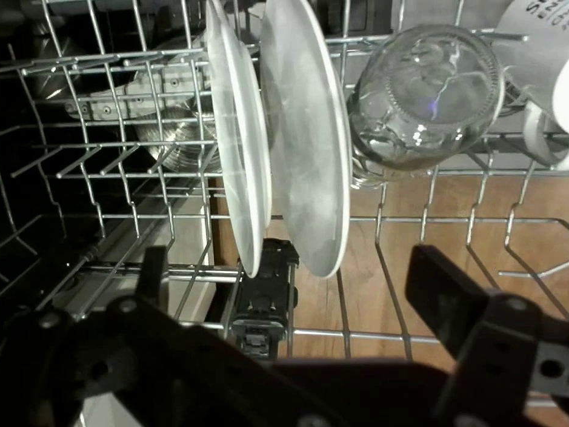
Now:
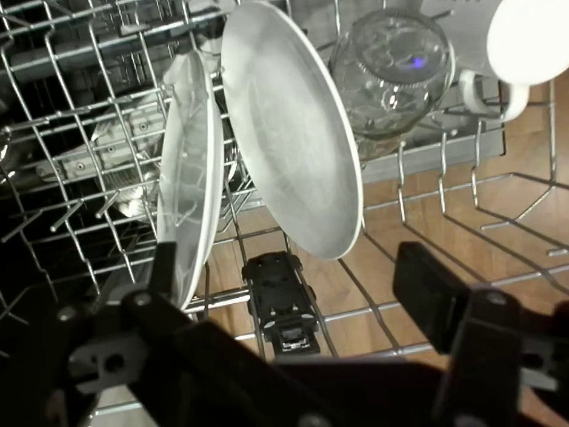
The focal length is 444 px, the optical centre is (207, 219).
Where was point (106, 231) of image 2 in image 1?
[120, 180]
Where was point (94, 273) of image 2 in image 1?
[103, 217]
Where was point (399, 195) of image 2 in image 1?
[424, 213]
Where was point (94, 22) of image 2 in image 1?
out of view
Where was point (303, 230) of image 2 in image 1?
[299, 236]
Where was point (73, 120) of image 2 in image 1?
[102, 65]
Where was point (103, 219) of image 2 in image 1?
[116, 170]
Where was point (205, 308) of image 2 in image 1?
[192, 278]
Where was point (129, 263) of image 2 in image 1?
[136, 216]
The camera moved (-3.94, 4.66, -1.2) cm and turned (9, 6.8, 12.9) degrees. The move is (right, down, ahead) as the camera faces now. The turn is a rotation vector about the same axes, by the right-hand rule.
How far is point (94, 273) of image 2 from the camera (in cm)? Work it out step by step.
Same point in image 1: (103, 217)
Lens distortion: small
With the camera's turn undone = (103, 217) rotated by (-9, -6.8, -12.9) degrees = (54, 319)
Parallax in y = 319 - 273 = 46 px
Pixels from centre = 319 - 219 = 100 px
Depth = (focal length * move down - pixels from centre * move ahead) / parallax = (444 * 4.66 - 100 * (-1.2)) / 46 = (2069.04 - (-120)) / 46 = 2189.04 / 46 = 47.6 cm
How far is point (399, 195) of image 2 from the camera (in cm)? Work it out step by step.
Same point in image 1: (424, 213)
Lens distortion: small
With the camera's turn undone = (424, 213) rotated by (-9, -6.8, -12.9) degrees = (364, 241)
Parallax in y = 241 - 195 = 46 px
Pixels from centre = 241 - 219 = 22 px
Depth = (focal length * move down - pixels from centre * move ahead) / parallax = (444 * 4.66 - 22 * (-1.2)) / 46 = (2069.04 - (-26.4)) / 46 = 2095.44 / 46 = 45.6 cm
